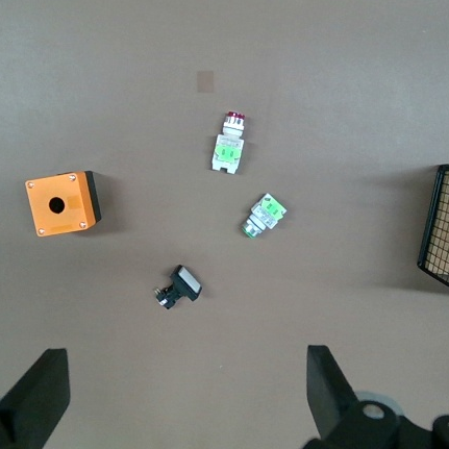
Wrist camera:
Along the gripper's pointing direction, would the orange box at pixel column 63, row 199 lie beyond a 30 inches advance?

no

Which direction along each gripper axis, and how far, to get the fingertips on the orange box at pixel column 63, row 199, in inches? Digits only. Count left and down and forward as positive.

(+7.6, -1.4, +14.6)

